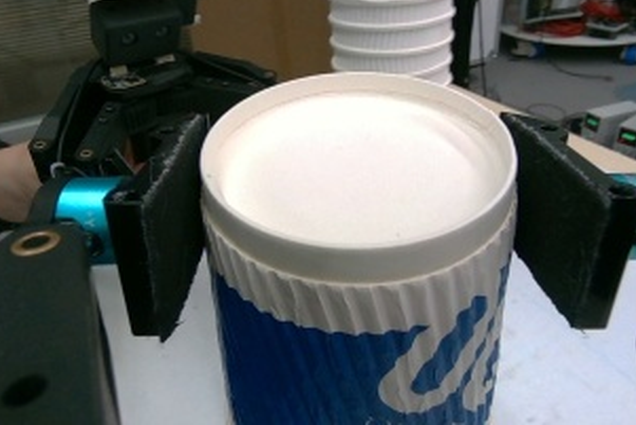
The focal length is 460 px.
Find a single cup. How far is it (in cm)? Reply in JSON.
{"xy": [356, 267], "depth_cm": 7.1}
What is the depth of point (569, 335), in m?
0.31
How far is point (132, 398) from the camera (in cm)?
29.7
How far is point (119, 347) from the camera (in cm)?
33.1
